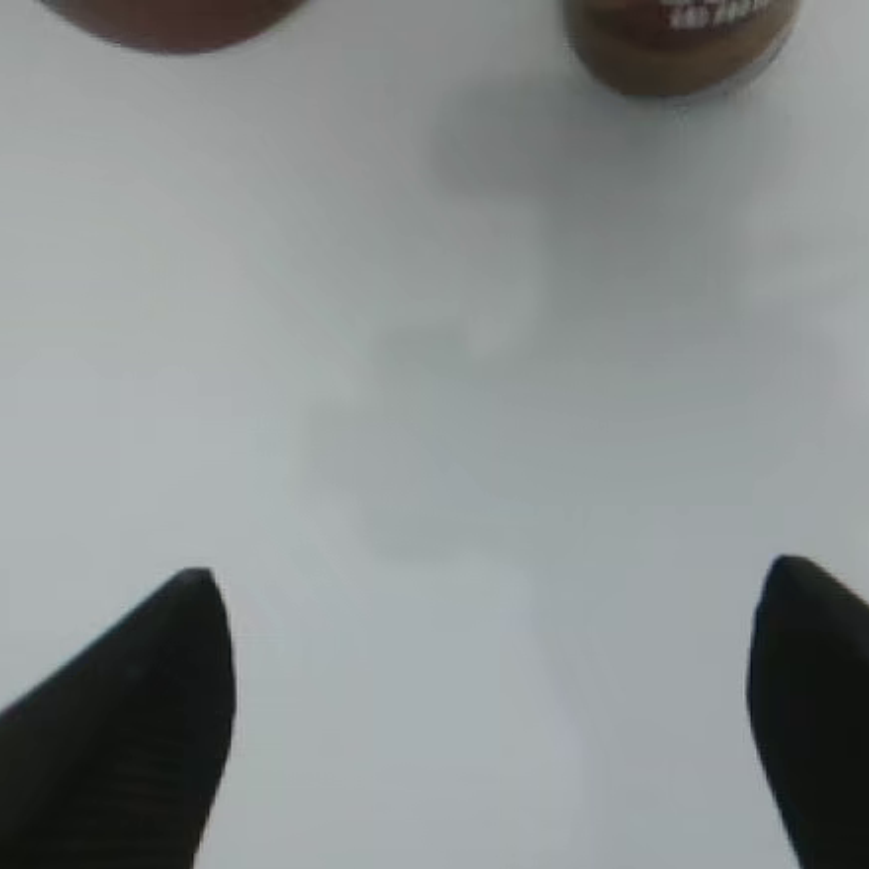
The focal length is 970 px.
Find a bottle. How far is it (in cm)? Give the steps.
Location: (646, 48)
Opposite edges: (573, 48), (779, 48)
Size in pixels = 779 − 573 = 206 px
True size ≈ 4.6 cm
Depth = focal length × true size / size in pixels = 970 × 4.6 / 206 = 21.7 cm
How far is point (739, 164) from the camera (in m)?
0.235
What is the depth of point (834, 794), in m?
0.094
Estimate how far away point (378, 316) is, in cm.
24.3
